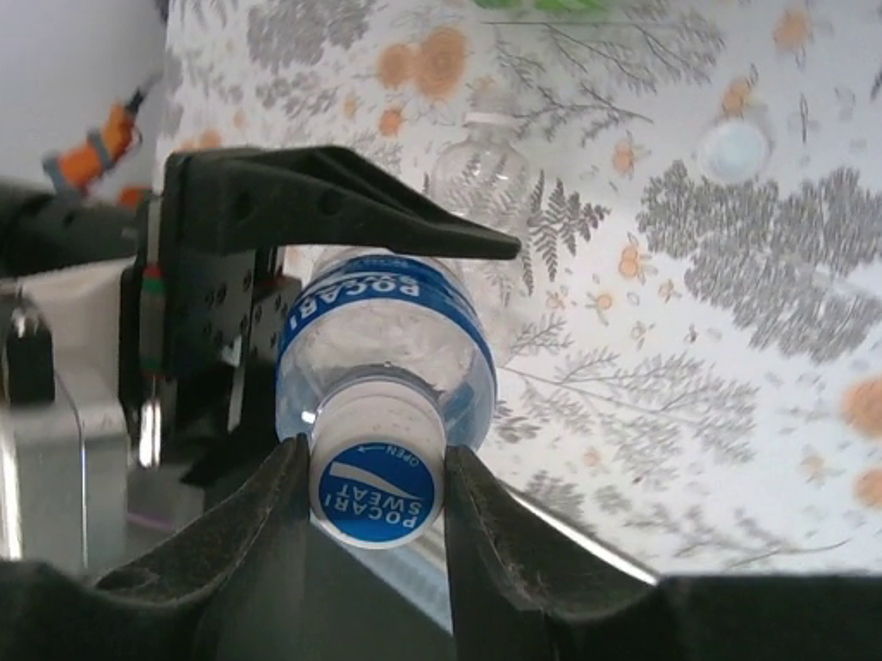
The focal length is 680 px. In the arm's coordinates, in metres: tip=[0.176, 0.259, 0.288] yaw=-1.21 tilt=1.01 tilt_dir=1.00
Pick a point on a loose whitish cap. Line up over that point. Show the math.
Loose whitish cap: at (732, 148)
Going straight down, the gripper lands at: (379, 452)
Error right in the picture ~ -0.016 m, after correcting for the viewing angle (in raw pixels, the point is right of the landing spot)
Error up in the picture ~ 0.105 m
Picture right, in the arm's axes = (cos(yaw), sin(yaw)) = (cos(-1.21), sin(-1.21)) = (0.353, -0.936)
Picture up, in the arm's axes = (-sin(yaw), cos(yaw)) = (0.936, 0.353)
Move = error right * picture right + error up * picture up = -0.016 * (0.353, -0.936) + 0.105 * (0.936, 0.353) = (0.093, 0.052) m
New position = tip + move = (0.176, 0.259) + (0.093, 0.052) = (0.269, 0.311) m
Length of the move = sqrt(0.093**2 + 0.052**2) = 0.107 m
Lined up already (within 0.02 m)? 0.107 >= 0.02, so no
